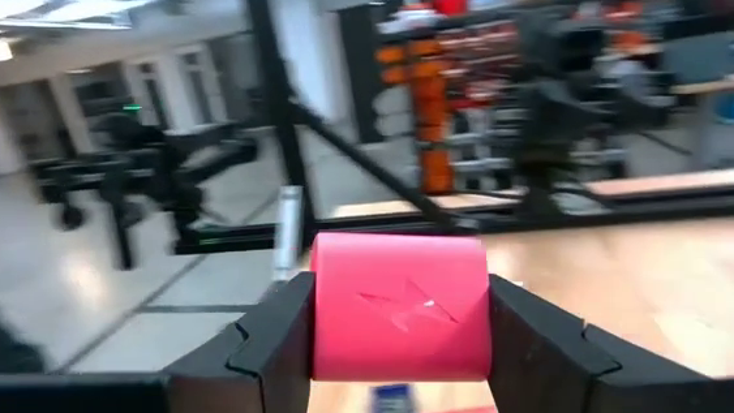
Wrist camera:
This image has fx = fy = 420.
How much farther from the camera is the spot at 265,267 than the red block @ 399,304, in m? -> 2.53
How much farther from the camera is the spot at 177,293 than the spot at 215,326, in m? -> 0.41
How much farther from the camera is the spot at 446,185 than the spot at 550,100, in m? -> 2.17
